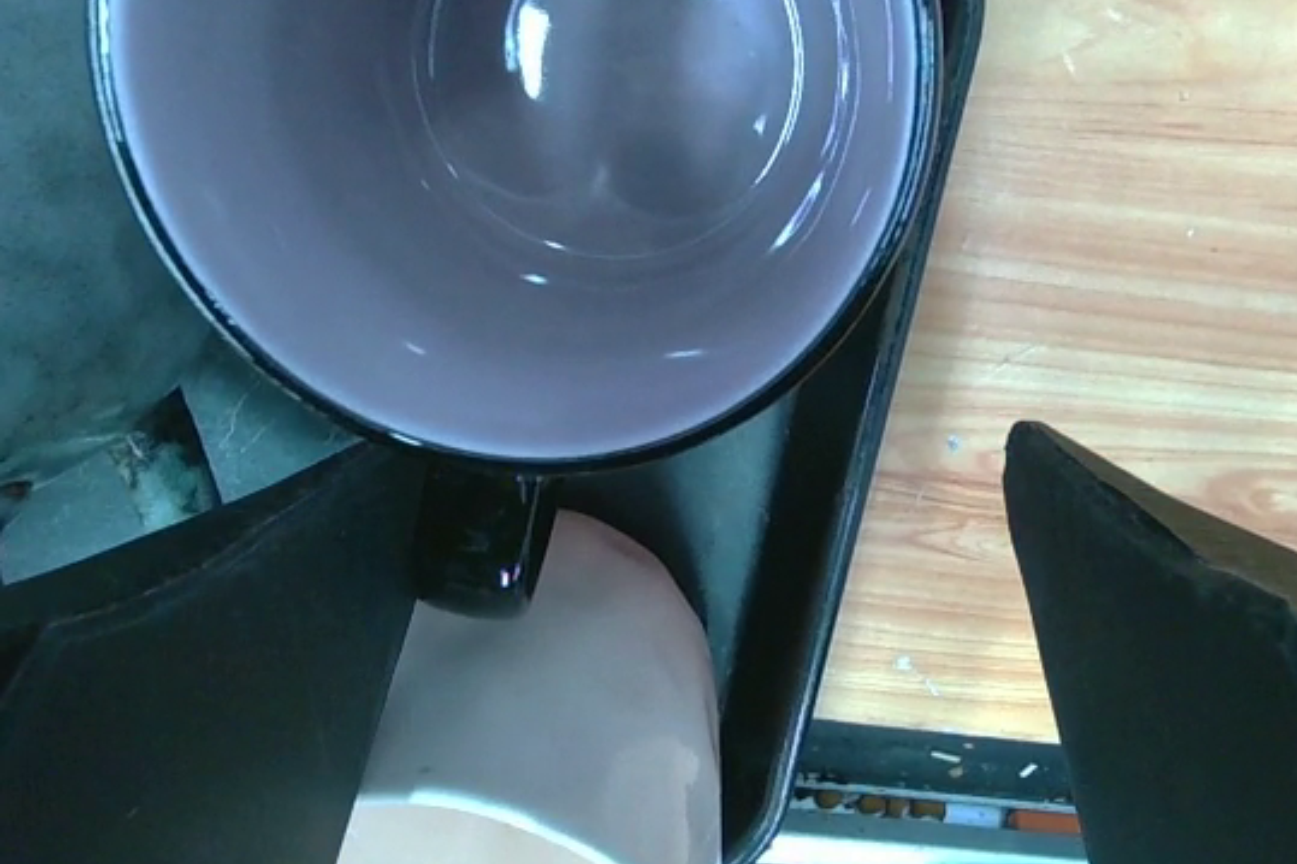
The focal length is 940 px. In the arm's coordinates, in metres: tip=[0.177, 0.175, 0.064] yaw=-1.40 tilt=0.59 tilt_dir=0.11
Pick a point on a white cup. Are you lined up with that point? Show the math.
White cup: pixel (542, 764)
Going straight down, the gripper lands at: (723, 349)
Gap right in the image ≈ -0.026 m
Gap up in the image ≈ -0.036 m
Image right, in the arm's axes = (cos(yaw), sin(yaw)) = (cos(-1.40), sin(-1.40)) = (0.170, -0.985)
Image up, in the arm's axes = (-sin(yaw), cos(yaw)) = (0.985, 0.170)
Move = gap right × image right + gap up × image up = -0.026 × (0.170, -0.985) + (-0.036) × (0.985, 0.170) = (-0.040, 0.019) m
New position = tip + move = (0.177, 0.175) + (-0.040, 0.019) = (0.137, 0.194) m
Length of the move = √((-0.040)² + 0.019²) = 0.044 m
Lined up (within 0.02 m)? 0.044 ≥ 0.02, so no
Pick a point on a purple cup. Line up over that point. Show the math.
Purple cup: pixel (516, 68)
Going straight down, the gripper lands at: (723, 349)
Gap right in the image ≈ -0.034 m
Gap up in the image ≈ 0.058 m
Image right, in the arm's axes = (cos(yaw), sin(yaw)) = (cos(-1.40), sin(-1.40)) = (0.170, -0.985)
Image up, in the arm's axes = (-sin(yaw), cos(yaw)) = (0.985, 0.170)
Move = gap right × image right + gap up × image up = -0.034 × (0.170, -0.985) + 0.058 × (0.985, 0.170) = (0.051, 0.043) m
New position = tip + move = (0.177, 0.175) + (0.051, 0.043) = (0.228, 0.218) m
Length of the move = √(0.051² + 0.043²) = 0.067 m
Lined up to begin with (within 0.02 m)? 0.067 ≥ 0.02, so no
